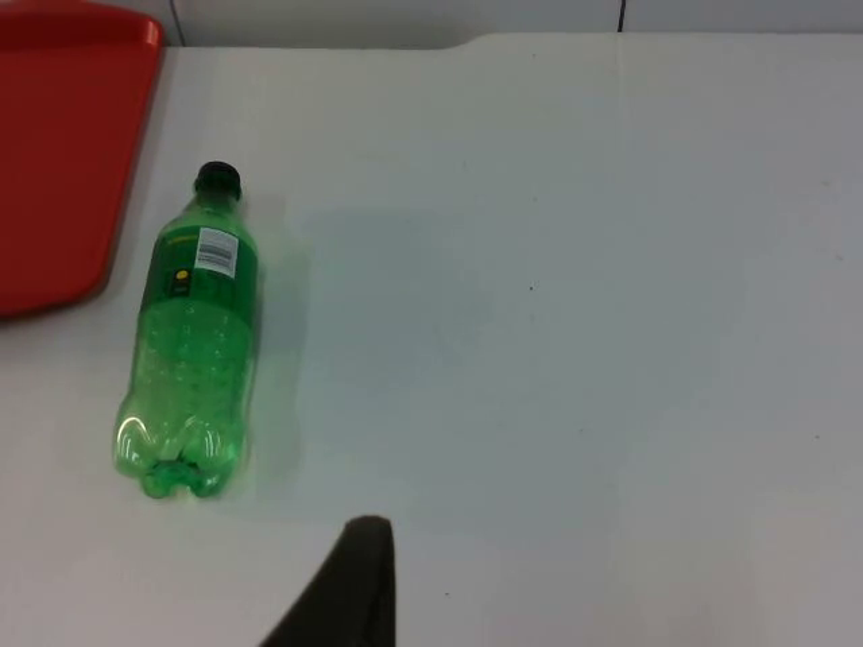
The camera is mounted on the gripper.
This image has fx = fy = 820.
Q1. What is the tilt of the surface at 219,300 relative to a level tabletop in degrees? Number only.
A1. 40

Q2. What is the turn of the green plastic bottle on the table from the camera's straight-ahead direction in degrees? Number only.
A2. 1

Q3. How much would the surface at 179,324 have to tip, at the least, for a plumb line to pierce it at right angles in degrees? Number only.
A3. 11

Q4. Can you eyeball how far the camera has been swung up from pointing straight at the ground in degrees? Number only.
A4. 41

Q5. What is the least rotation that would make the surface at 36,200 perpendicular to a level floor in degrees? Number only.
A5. 90

